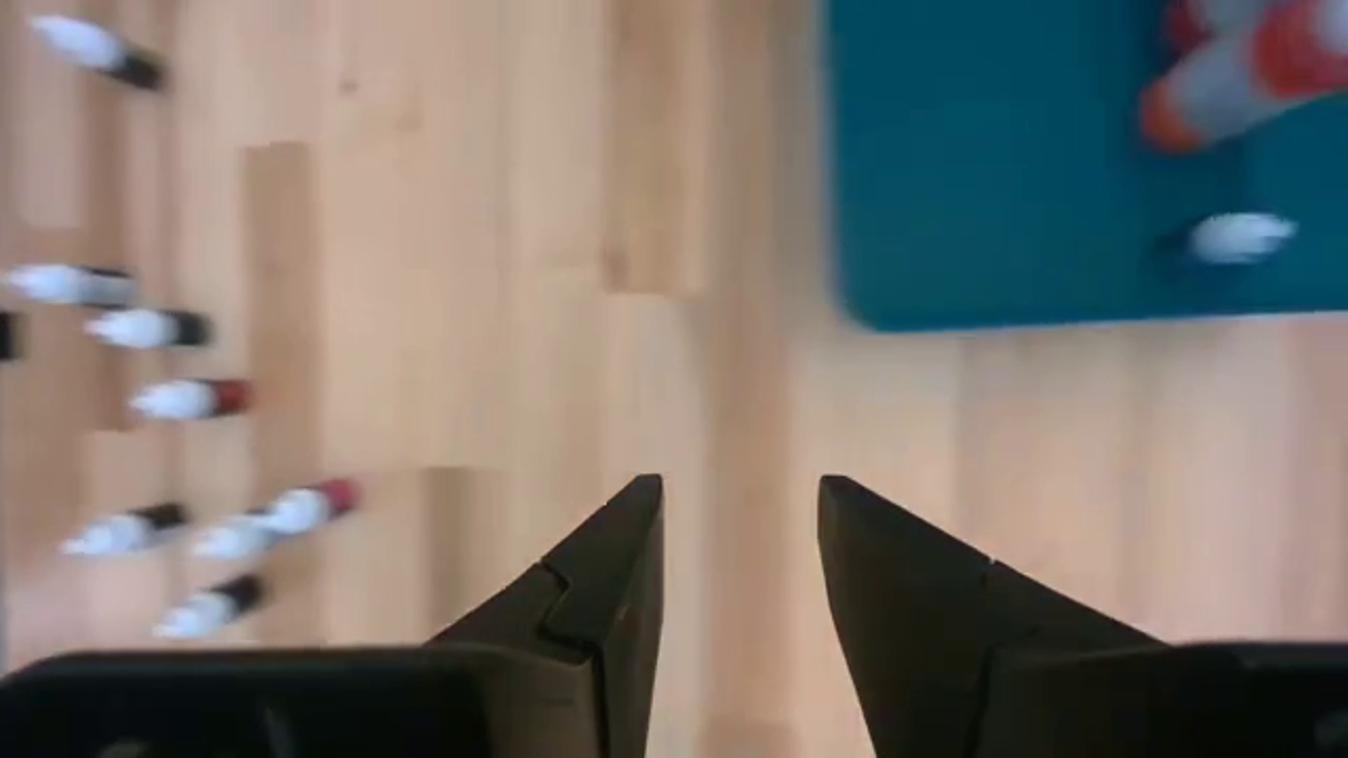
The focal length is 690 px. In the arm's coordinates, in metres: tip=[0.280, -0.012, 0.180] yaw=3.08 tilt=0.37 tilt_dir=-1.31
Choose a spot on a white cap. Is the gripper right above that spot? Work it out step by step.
White cap: at (180, 399)
Where the gripper would land: (753, 419)
Gap right in the image ~ -0.245 m
Gap up in the image ~ 0.008 m
Image right, in the arm's axes = (cos(yaw), sin(yaw)) = (cos(3.08), sin(3.08)) = (-0.998, 0.062)
Image up, in the arm's axes = (-sin(yaw), cos(yaw)) = (-0.062, -0.998)
Move = gap right * image right + gap up * image up = -0.245 * (-0.998, 0.062) + 0.008 * (-0.062, -0.998) = (0.244, -0.023) m
New position = tip + move = (0.280, -0.012) + (0.244, -0.023) = (0.524, -0.035) m
Length of the move = sqrt(0.244**2 + (-0.023)**2) = 0.245 m
Lined up (within 0.02 m)? 0.245 >= 0.02, so no
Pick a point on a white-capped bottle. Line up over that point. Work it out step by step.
White-capped bottle: at (137, 327)
Where the gripper would land: (753, 419)
Gap right in the image ~ -0.263 m
Gap up in the image ~ 0.039 m
Image right, in the arm's axes = (cos(yaw), sin(yaw)) = (cos(3.08), sin(3.08)) = (-0.998, 0.062)
Image up, in the arm's axes = (-sin(yaw), cos(yaw)) = (-0.062, -0.998)
Move = gap right * image right + gap up * image up = -0.263 * (-0.998, 0.062) + 0.039 * (-0.062, -0.998) = (0.260, -0.055) m
New position = tip + move = (0.280, -0.012) + (0.260, -0.055) = (0.540, -0.067) m
Length of the move = sqrt(0.260**2 + (-0.055)**2) = 0.266 m
Lined up to begin with (within 0.02 m)? 0.266 >= 0.02, so no
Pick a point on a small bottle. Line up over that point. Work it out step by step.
Small bottle: at (53, 283)
Where the gripper would land: (753, 419)
Gap right in the image ~ -0.303 m
Gap up in the image ~ 0.057 m
Image right, in the arm's axes = (cos(yaw), sin(yaw)) = (cos(3.08), sin(3.08)) = (-0.998, 0.062)
Image up, in the arm's axes = (-sin(yaw), cos(yaw)) = (-0.062, -0.998)
Move = gap right * image right + gap up * image up = -0.303 * (-0.998, 0.062) + 0.057 * (-0.062, -0.998) = (0.299, -0.076) m
New position = tip + move = (0.280, -0.012) + (0.299, -0.076) = (0.579, -0.088) m
Length of the move = sqrt(0.299**2 + (-0.076)**2) = 0.309 m
Lined up to begin with (within 0.02 m)? 0.309 >= 0.02, so no
